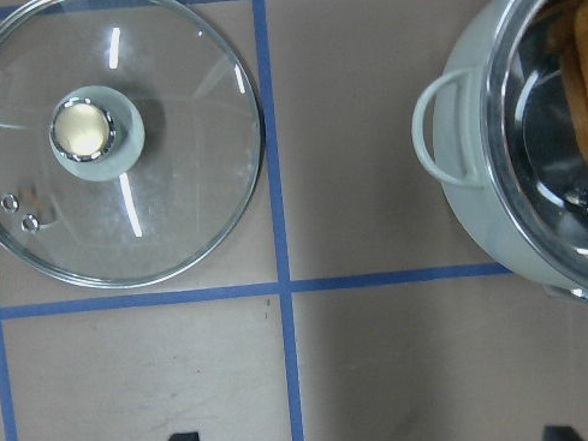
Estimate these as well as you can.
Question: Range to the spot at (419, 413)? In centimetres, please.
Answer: 46cm

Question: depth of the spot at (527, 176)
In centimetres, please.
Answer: 40cm

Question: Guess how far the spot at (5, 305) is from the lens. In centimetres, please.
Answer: 46cm

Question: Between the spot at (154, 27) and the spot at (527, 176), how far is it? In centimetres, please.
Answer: 31cm

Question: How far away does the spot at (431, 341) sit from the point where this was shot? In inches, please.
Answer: 18in

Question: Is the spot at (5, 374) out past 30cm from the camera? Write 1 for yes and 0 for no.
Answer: 1

